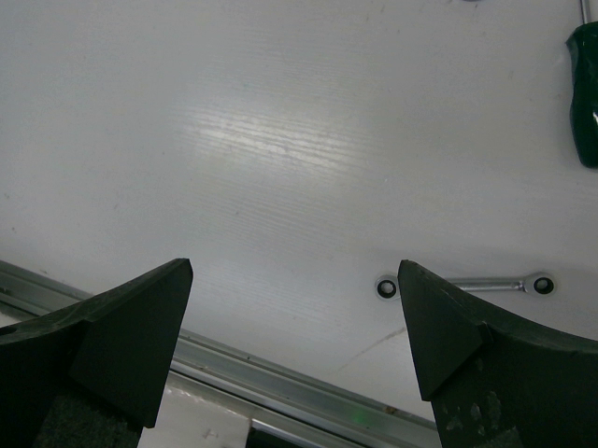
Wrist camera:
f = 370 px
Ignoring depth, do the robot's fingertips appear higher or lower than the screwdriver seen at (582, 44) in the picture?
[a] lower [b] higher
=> a
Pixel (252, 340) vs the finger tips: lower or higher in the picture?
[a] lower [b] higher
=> a
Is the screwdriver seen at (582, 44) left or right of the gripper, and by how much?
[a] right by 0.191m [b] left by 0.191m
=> a
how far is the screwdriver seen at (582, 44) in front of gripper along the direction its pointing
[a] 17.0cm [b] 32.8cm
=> a
